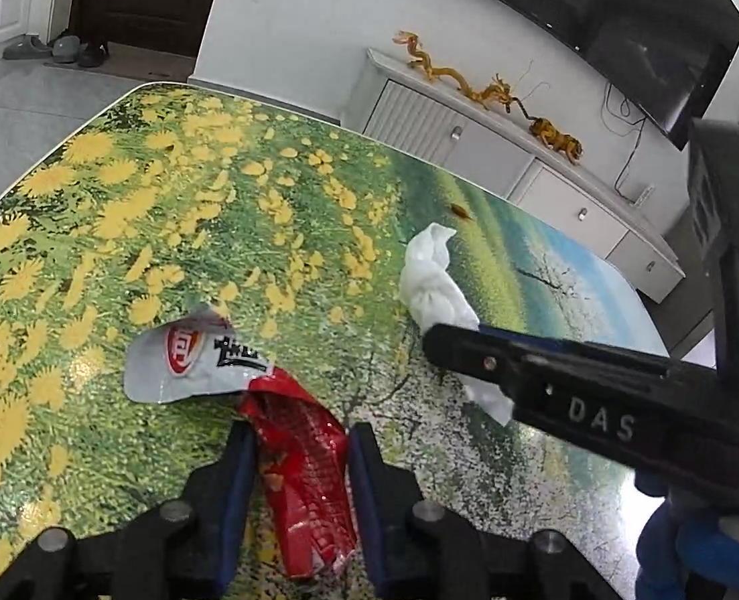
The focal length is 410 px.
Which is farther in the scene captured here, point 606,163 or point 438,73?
point 606,163

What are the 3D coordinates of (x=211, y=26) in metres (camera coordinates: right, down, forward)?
(-0.530, -1.028, 1.193)

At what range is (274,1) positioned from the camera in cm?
115.4

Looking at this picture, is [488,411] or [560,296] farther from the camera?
[560,296]

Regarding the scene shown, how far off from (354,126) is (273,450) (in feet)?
4.216

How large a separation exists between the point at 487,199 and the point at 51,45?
222.1 centimetres

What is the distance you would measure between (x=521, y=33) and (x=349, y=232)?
1523 millimetres

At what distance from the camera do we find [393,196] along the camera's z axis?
0.967ft

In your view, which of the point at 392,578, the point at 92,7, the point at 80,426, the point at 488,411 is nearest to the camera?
the point at 392,578

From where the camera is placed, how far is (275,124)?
30.8cm

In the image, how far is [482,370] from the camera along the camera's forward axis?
155 millimetres

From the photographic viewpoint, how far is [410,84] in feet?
3.725

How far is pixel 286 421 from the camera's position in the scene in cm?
11.2

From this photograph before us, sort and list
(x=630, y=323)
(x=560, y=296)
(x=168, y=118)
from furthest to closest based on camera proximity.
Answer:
(x=630, y=323) → (x=560, y=296) → (x=168, y=118)

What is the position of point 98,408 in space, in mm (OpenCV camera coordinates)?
(-86, 34, 107)

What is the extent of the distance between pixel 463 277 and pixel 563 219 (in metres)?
1.474

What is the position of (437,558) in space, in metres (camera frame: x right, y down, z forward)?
(0.014, 0.045, 0.062)

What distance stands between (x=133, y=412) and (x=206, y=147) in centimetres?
19.1

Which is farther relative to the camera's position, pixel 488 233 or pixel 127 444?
pixel 488 233

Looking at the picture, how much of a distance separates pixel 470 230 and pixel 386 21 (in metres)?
1.304

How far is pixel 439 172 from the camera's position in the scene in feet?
1.241

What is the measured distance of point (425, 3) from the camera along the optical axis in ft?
3.854

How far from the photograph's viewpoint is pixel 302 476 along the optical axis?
10.2 cm
